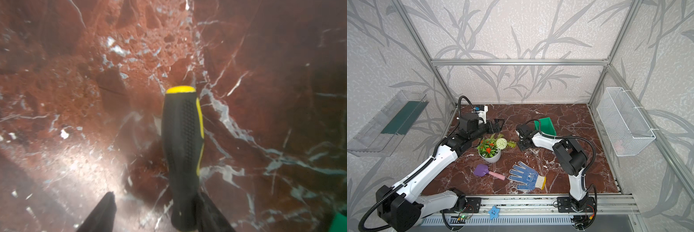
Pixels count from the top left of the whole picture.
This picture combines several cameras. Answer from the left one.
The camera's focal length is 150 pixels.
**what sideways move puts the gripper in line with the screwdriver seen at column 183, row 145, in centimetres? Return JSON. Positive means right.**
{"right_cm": 1.8}

